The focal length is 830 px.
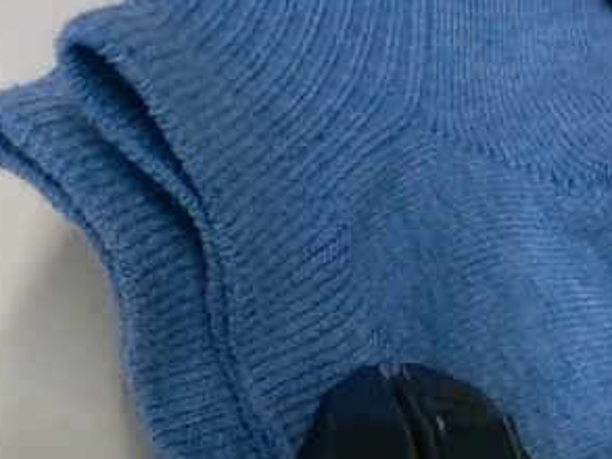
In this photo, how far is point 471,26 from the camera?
5.14 inches

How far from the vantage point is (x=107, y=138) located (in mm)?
87

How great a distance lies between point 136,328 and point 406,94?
2.13 inches

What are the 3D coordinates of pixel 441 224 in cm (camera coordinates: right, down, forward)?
(1.8, -0.1, 11.0)

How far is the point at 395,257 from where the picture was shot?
0.349 feet

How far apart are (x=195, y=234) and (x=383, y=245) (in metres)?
0.026

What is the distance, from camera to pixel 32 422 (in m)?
0.110

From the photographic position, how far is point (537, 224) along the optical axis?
11.1cm

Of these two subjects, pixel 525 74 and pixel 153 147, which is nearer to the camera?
pixel 153 147

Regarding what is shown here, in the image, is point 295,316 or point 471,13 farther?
point 471,13

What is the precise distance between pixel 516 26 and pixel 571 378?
0.199 ft

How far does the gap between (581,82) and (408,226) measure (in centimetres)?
4.0

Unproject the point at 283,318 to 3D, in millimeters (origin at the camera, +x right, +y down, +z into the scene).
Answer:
(-3, 10, 95)

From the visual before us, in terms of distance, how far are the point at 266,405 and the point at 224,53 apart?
0.047m

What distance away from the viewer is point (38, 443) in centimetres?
10.8

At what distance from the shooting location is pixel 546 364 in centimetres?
9.9

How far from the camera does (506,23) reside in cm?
13.2

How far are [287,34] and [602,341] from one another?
0.194 ft

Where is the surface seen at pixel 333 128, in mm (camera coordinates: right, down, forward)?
(4, -13, 112)

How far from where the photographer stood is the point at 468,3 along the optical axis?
0.133 metres
